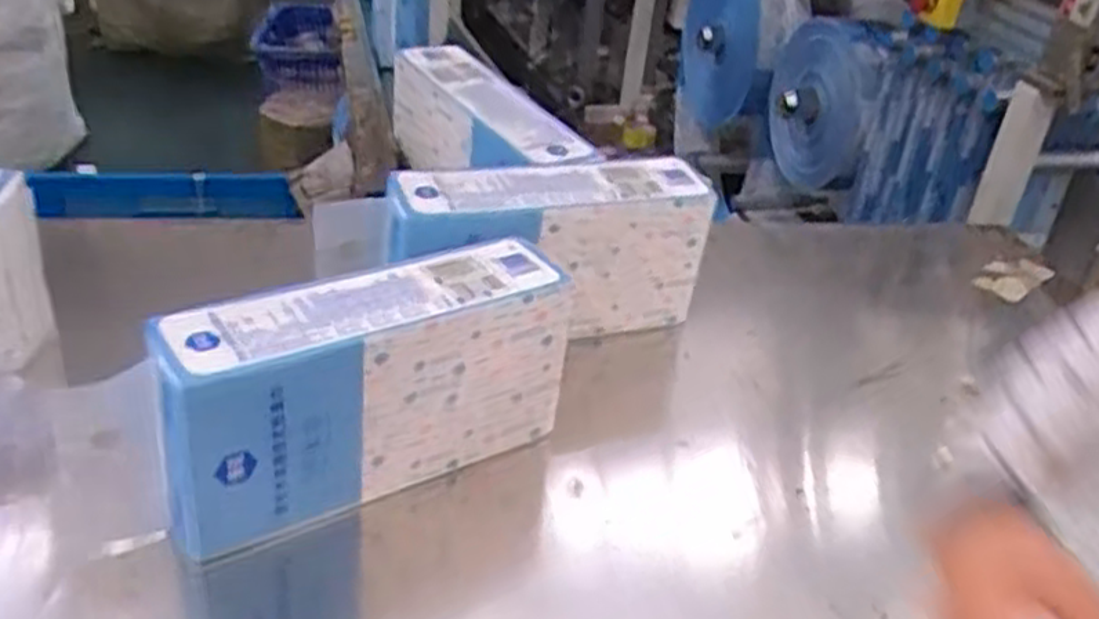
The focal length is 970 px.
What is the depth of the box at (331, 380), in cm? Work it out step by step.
Edges: (163, 444), (566, 351)
True span ≈ 32.1 cm
Span in pixels = √((566 − 163)² + (444 − 351)²) = 414 px
Depth = focal length × true span / span in pixels = 970 × 32.1 / 414 = 75.2 cm
